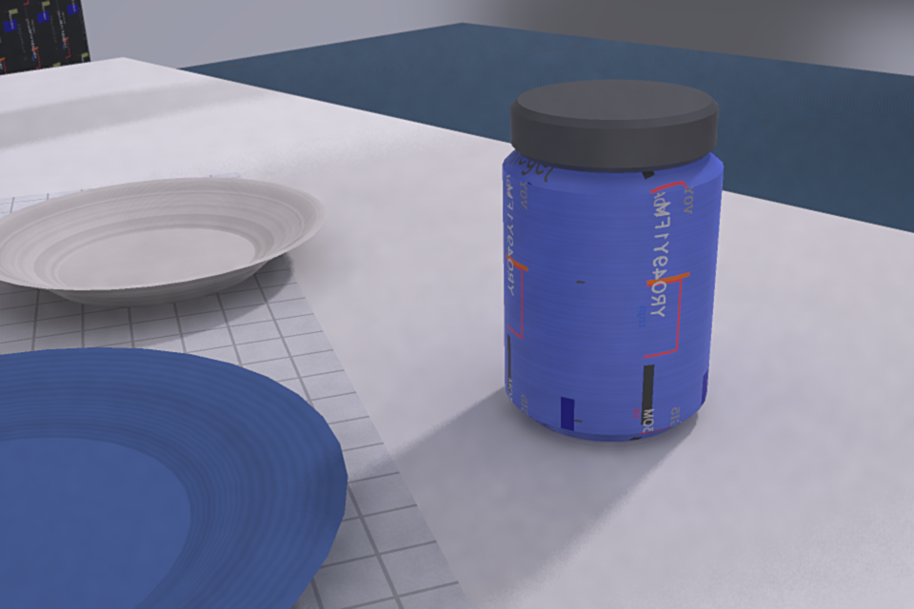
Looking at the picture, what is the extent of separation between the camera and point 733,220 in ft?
1.706

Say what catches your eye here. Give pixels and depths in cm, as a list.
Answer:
- plate (154, 239): 50.4 cm

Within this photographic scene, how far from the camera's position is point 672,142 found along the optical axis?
287mm

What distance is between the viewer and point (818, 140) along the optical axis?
356.4 centimetres

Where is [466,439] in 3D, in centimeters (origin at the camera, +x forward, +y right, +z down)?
(32.9, 0.3, 4.3)

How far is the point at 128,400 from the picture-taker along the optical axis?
33.7 cm

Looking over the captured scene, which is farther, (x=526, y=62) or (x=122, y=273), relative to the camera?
(x=526, y=62)

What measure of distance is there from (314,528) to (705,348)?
136mm

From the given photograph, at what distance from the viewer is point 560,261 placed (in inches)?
11.84

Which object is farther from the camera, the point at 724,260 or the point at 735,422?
the point at 724,260

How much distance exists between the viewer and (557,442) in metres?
0.326

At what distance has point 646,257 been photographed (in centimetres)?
29.5

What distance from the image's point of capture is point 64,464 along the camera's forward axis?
0.313m

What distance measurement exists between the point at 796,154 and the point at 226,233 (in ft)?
10.419

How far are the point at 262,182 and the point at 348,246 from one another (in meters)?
0.067

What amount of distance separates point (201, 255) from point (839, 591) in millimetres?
323

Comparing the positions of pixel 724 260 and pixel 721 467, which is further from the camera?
pixel 724 260

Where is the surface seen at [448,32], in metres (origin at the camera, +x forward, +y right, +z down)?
(6.095, -0.048, -1.597)
